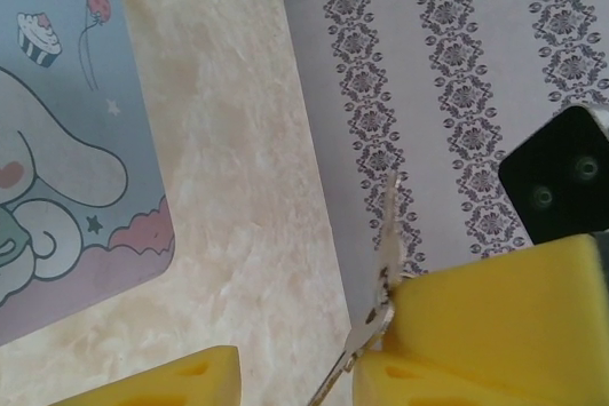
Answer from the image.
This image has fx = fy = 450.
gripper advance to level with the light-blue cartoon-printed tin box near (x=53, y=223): 3.5 cm.
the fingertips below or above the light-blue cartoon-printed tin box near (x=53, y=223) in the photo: Below.
